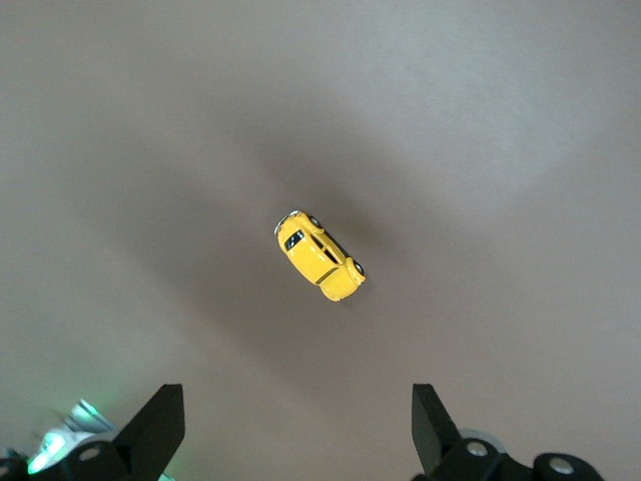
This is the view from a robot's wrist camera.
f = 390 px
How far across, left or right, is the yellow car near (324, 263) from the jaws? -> Should be 10 millimetres right.
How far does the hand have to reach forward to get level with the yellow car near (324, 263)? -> 227 millimetres from the fingertips.
